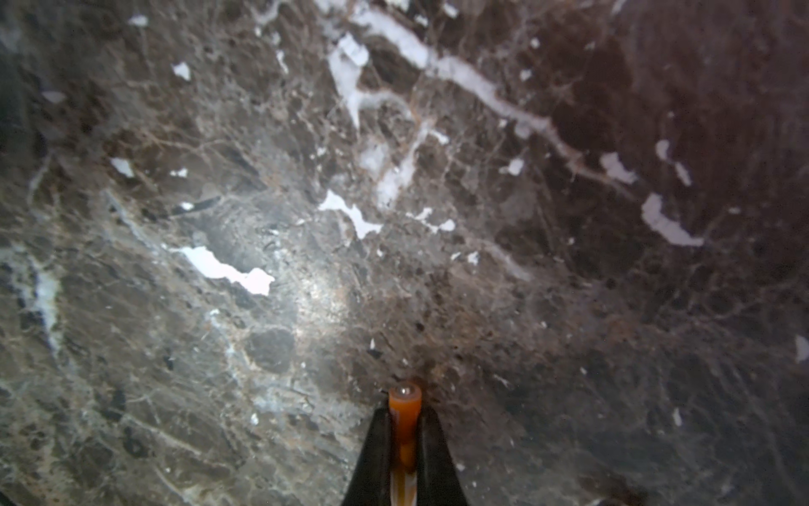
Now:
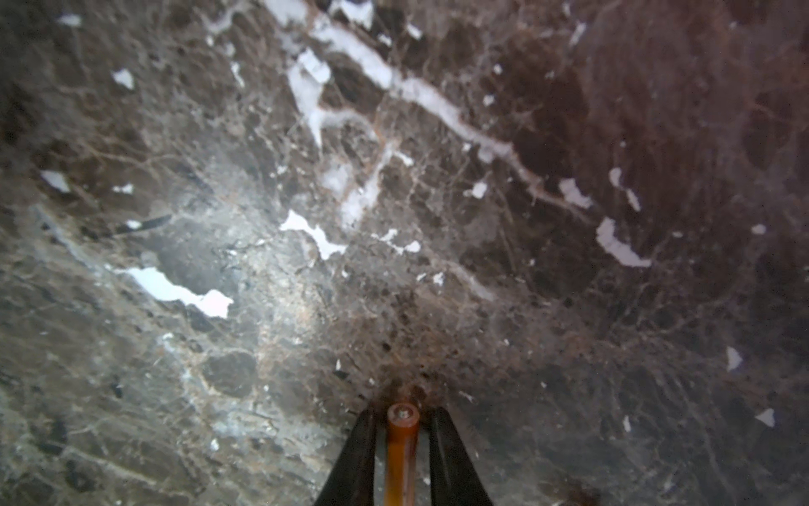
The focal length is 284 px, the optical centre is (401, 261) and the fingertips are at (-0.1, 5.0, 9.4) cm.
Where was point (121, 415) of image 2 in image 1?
[172, 387]
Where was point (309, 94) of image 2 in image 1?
[348, 77]
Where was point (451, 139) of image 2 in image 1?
[486, 116]
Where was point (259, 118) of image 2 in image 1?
[301, 102]
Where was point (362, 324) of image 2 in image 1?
[396, 303]
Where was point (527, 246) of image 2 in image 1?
[566, 224]
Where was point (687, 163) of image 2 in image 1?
[745, 132]
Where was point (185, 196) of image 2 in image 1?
[233, 179]
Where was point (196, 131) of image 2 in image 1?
[244, 117]
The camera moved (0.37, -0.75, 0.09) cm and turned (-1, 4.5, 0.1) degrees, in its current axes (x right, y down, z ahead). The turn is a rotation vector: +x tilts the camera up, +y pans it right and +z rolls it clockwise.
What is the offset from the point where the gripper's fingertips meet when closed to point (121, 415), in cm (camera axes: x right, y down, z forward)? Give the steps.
Match in image 1: (172, 387)
Lens distortion: small
Corrected for the turn = (172, 387) rotated by (1, -4.5, -0.1) degrees = (135, 390)
Disparity in y = 390 - 415 = -25 px
Pixels from centre = 390 - 261 = 129 px
Depth = (focal length × move down - pixels from centre × move ahead) / disparity = (284 × (-0.75) - 129 × 0.09) / (-25) = (-213 - 11.61) / (-25) = -224.61 / (-25) = 9.0 cm
Right of the camera ≈ -8.9 cm
Down from the camera ≈ 4.6 cm
From the fingertips = (right, down, depth) - fingertips = (-8.9, 4.6, 9.0) - (-0.1, 5.0, 9.4) = (-8.8, -0.4, -0.4) cm
Between the fingers? no
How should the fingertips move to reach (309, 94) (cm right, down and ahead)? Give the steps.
Match in image 1: (348, 77)
Lens distortion: small
Corrected for the turn = (348, 77) rotated by (1, -4.5, -0.1) degrees = (323, 67)
Disparity in y = 67 - 94 = -27 px
Pixels from centre = 67 - 261 = -194 px
Depth = (focal length × move down - pixels from centre × move ahead) / disparity = (284 × (-0.75) - (-194) × 0.09) / (-27) = (-213 - (-17.46)) / (-27) = -195.54 / (-27) = 7.2 cm
Right of the camera ≈ -2.3 cm
Down from the camera ≈ -4.0 cm
From the fingertips = (right, down, depth) - fingertips = (-2.3, -4.0, 7.2) - (-0.1, 5.0, 9.4) = (-2.2, -9.0, -2.2) cm
Between the fingers? no
